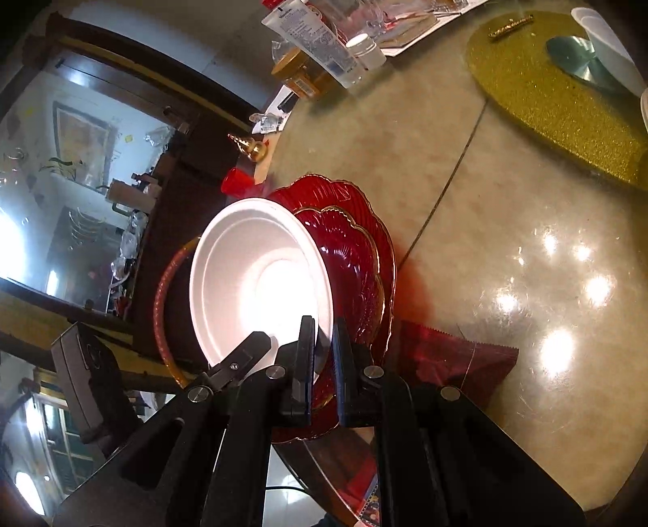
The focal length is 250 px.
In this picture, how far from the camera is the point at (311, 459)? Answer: Around 19.1 cm.
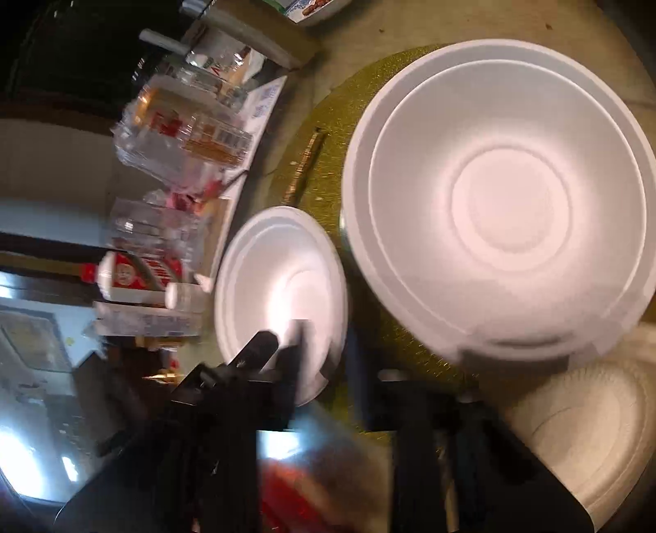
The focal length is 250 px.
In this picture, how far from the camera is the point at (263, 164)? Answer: Around 30.7 cm.
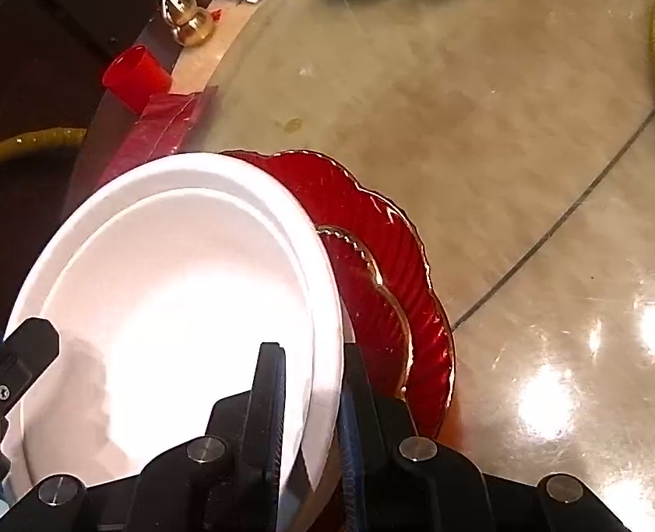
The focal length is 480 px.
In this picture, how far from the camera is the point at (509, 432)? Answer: Around 19.0 cm.
